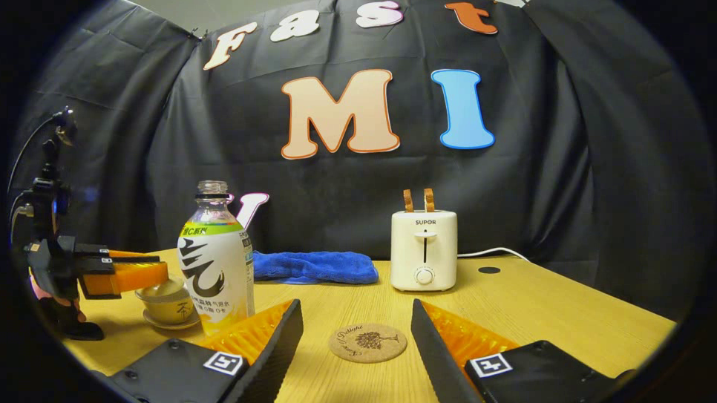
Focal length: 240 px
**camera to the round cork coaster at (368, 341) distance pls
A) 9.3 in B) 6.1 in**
A

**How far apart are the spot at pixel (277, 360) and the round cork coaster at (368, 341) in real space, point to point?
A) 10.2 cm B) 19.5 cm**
B

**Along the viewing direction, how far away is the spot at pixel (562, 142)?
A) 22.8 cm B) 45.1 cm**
B

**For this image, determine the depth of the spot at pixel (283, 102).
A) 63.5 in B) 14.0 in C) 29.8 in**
C

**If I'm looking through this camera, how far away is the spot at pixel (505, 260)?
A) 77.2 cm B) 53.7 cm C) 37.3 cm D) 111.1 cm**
B

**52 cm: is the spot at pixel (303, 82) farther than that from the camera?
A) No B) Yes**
B

